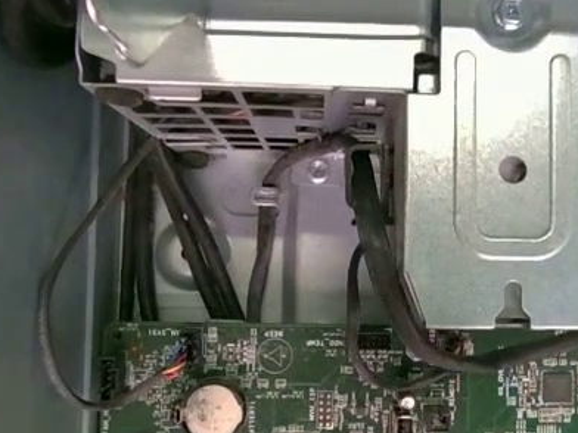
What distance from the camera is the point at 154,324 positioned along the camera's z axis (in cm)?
21.3

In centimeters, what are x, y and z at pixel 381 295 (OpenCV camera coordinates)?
(2.2, 1.9, 13.9)

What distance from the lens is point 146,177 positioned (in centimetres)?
23.0

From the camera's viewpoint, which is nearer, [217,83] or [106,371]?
[217,83]

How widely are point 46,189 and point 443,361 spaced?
0.404 ft

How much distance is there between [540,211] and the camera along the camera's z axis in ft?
0.415

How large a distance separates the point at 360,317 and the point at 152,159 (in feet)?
0.310

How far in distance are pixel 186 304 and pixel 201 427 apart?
0.048m

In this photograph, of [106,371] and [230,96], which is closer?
[230,96]

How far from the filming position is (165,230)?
0.231m

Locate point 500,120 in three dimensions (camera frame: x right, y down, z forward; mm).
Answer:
(48, -22, 129)

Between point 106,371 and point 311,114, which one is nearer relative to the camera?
point 311,114

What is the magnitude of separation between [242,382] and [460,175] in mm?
120

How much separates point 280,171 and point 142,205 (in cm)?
5.5

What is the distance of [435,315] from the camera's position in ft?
0.416

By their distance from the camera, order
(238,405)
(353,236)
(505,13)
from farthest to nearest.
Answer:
(353,236) → (238,405) → (505,13)

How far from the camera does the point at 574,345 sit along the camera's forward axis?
0.195 meters

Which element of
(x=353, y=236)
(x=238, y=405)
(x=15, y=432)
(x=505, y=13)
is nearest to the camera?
(x=505, y=13)

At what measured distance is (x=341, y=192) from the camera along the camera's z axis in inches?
8.86

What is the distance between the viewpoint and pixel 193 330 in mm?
212

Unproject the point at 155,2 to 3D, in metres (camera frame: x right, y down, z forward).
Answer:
(-0.022, -0.035, 0.099)

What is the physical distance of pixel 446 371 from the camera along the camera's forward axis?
20.4 cm

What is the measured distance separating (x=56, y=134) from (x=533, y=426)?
18.8 centimetres
